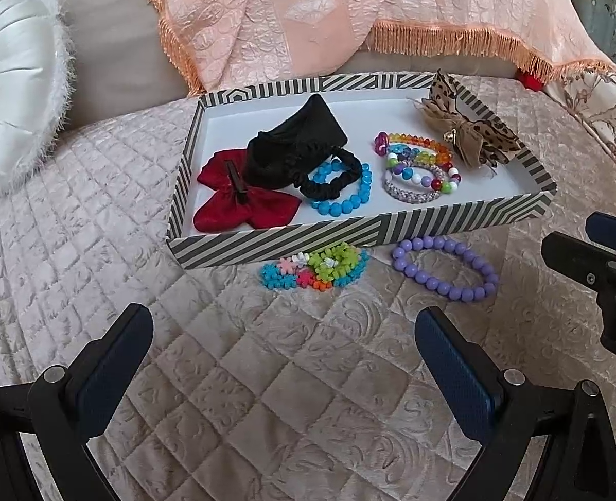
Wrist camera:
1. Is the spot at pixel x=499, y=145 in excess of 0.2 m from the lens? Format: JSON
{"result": true}
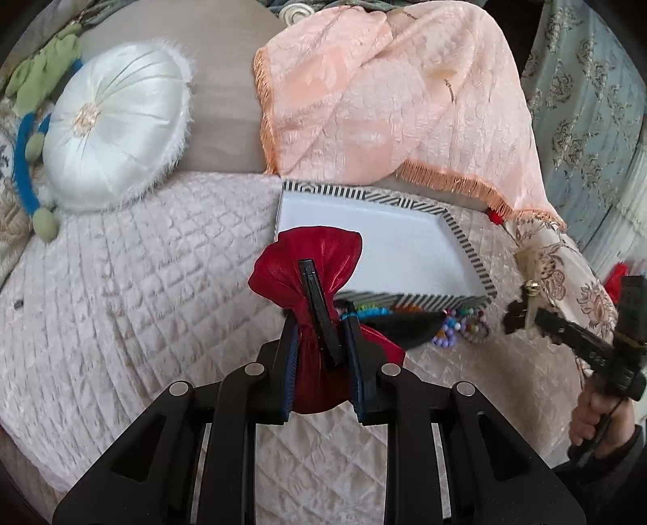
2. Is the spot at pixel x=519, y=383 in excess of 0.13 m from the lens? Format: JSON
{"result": true}
